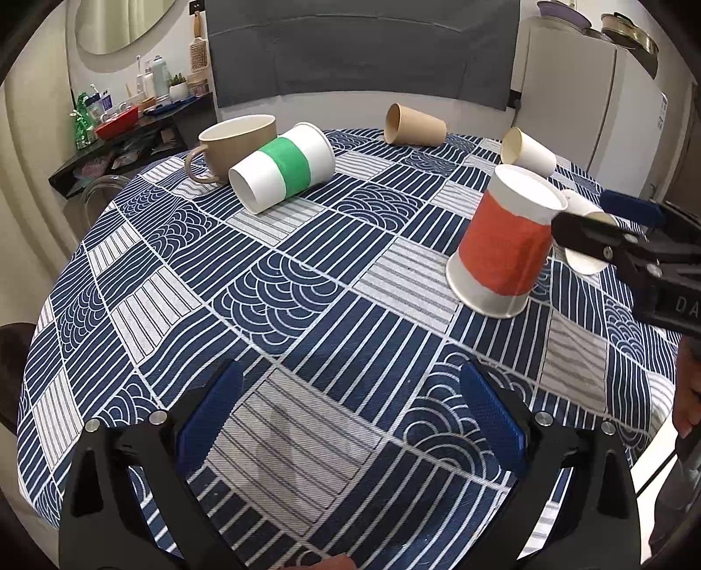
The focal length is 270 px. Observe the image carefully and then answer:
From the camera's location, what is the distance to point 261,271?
20.1cm

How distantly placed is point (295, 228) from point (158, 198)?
234mm

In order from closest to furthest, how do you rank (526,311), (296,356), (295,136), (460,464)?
1. (460,464)
2. (296,356)
3. (526,311)
4. (295,136)

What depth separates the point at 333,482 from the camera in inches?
4.30

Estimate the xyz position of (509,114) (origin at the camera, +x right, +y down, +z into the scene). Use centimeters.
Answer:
(70.6, -75.7, 85.8)

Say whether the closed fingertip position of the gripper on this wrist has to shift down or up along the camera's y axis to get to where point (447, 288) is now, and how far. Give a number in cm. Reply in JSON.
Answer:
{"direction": "up", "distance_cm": 3.3}

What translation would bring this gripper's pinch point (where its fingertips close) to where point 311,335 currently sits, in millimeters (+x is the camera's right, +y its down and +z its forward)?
(-24, -4, 36)

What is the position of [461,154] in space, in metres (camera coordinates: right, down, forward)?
(0.183, -0.215, 0.376)

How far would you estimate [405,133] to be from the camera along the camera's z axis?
1.163 ft

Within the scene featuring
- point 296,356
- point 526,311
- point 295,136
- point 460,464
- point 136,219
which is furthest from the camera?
point 136,219

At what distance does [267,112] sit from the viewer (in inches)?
31.75

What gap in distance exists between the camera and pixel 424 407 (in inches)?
5.38

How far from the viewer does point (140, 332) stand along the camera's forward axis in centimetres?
15.8

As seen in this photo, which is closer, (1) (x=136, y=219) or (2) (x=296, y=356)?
(2) (x=296, y=356)

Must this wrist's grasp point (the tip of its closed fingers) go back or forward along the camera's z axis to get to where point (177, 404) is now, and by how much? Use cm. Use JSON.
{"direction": "back", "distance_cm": 6.0}

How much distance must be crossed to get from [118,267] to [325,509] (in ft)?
0.92

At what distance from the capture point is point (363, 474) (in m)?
0.11

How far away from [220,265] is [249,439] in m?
0.14

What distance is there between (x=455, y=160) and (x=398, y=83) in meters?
0.68

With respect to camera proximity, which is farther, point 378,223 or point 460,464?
point 378,223

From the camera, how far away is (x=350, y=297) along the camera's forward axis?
0.19 m

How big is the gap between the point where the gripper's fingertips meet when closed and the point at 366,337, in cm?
3.8

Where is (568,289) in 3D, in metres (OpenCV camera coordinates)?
(0.208, 0.003, 0.195)

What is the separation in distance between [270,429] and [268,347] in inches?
2.06

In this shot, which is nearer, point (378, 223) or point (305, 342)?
point (305, 342)

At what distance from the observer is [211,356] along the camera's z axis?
151 mm

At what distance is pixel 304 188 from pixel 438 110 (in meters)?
0.93
